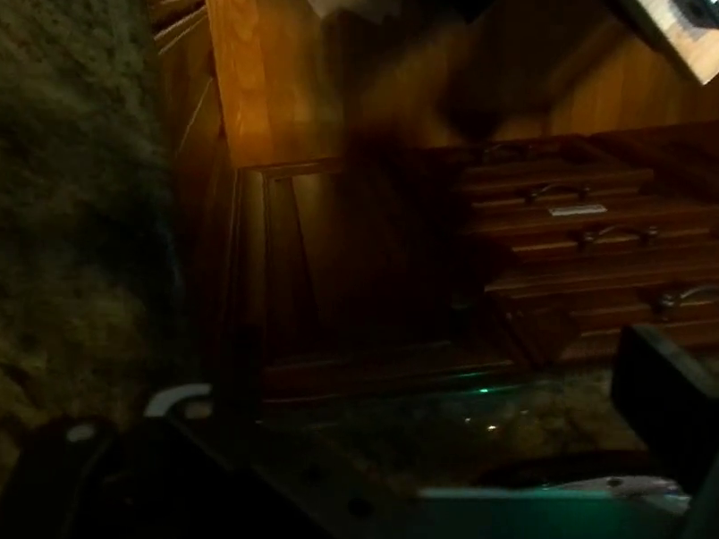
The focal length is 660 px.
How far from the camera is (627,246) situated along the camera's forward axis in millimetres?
821

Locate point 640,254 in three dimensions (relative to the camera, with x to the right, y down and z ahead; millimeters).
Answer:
(327, -18, 796)

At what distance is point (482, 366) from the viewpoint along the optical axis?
1.892ft

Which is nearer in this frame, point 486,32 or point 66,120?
point 66,120

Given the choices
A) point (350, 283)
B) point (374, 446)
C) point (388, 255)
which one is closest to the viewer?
point (374, 446)

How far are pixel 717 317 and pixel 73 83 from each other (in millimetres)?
594

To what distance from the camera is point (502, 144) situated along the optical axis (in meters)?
1.33

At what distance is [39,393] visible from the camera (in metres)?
0.43

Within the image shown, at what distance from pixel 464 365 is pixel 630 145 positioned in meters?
0.84

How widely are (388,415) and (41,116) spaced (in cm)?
33.3

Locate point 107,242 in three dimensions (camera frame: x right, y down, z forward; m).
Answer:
(-0.158, -0.017, 0.402)

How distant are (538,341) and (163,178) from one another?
0.38 m

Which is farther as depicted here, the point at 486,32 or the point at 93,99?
the point at 486,32

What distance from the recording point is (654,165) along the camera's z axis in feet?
3.70

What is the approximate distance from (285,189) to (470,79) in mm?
477

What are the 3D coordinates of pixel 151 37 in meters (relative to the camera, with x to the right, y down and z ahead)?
(-0.120, -0.133, 0.371)

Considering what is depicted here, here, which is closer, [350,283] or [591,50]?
[350,283]

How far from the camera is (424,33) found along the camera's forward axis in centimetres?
129.8

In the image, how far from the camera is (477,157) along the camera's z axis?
1243 millimetres

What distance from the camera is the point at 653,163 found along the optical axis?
3.770 ft

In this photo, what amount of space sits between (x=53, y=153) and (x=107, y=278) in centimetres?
8.5

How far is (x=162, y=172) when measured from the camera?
1.283 feet

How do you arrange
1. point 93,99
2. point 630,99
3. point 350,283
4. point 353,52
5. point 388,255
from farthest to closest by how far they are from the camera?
point 630,99, point 353,52, point 388,255, point 350,283, point 93,99
